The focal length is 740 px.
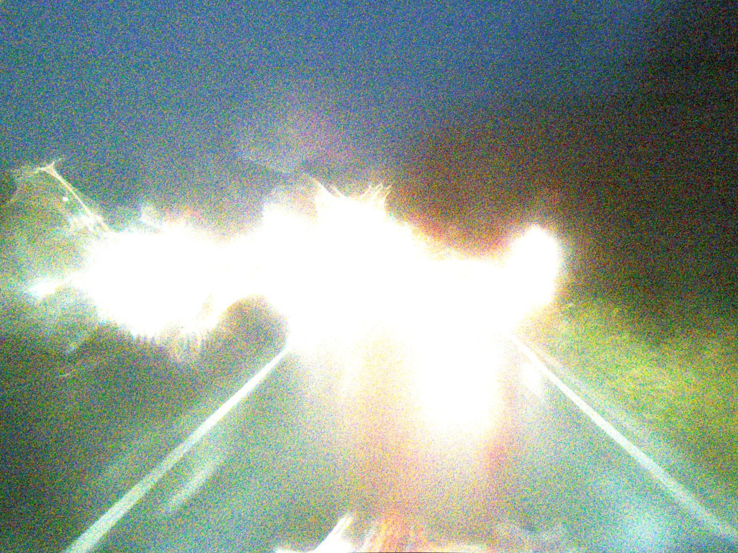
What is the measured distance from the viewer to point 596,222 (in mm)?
32066

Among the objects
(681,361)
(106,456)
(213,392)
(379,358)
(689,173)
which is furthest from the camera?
(689,173)

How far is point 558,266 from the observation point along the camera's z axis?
1269 inches

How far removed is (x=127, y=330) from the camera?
20.3m

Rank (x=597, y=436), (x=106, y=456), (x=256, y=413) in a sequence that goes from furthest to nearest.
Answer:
1. (x=256, y=413)
2. (x=597, y=436)
3. (x=106, y=456)

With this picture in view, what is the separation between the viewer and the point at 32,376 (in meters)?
11.8

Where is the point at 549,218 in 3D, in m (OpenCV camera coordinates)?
(7.90, -2.44, 32.30)

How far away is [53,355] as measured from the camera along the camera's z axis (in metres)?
14.2

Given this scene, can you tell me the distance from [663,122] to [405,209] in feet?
48.2

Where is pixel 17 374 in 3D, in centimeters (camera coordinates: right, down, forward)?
(-539, 143, 1171)

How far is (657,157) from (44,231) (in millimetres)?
27903

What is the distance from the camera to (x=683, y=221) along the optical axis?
23.8 meters

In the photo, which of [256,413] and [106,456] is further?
[256,413]

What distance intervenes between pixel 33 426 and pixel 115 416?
2.99 ft

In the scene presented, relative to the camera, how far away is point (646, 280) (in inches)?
911

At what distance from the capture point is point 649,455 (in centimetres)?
650

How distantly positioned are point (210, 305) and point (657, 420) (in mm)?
28474

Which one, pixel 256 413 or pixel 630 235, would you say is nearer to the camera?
pixel 256 413

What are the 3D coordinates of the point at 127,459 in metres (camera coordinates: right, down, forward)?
(-2.05, 1.48, 6.43)

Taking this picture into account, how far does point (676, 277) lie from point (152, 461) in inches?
738

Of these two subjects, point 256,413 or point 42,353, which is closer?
point 256,413

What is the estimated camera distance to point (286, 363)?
42.7 ft

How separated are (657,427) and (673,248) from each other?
59.0ft
